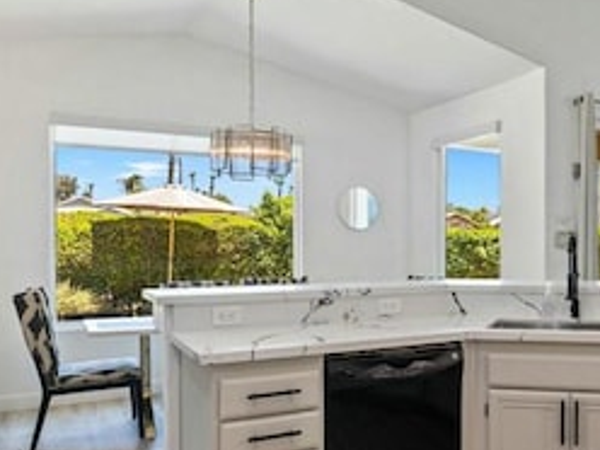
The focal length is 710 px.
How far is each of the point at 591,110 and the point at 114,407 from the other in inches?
165

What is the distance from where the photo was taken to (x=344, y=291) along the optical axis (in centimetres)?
328

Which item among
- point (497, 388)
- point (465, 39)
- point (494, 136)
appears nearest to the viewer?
point (497, 388)

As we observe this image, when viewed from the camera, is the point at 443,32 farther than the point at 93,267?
No

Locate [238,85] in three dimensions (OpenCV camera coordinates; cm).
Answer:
(-47, -120, 650)

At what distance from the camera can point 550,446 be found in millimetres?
2722

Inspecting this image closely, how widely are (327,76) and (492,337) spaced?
4021 mm

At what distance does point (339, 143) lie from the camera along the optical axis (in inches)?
264

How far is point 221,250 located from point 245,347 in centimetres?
422

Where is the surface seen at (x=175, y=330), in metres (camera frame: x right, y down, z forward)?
(-0.46, 0.42, 3.03)

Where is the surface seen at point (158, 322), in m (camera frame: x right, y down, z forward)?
(-0.54, 0.41, 3.14)

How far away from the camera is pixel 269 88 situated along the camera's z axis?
656 cm

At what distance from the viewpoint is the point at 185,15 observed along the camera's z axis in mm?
5731

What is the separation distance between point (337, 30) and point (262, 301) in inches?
106

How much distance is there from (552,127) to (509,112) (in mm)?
477

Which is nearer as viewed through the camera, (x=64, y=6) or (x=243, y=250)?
(x=64, y=6)

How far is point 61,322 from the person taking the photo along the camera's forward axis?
20.8ft

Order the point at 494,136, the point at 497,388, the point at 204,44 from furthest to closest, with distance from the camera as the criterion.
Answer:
the point at 204,44 > the point at 494,136 > the point at 497,388

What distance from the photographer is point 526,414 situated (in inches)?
109

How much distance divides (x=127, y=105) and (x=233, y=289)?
135 inches

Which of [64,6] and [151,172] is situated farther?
[151,172]

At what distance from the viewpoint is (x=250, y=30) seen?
571 cm

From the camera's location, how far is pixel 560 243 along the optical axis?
3434 millimetres
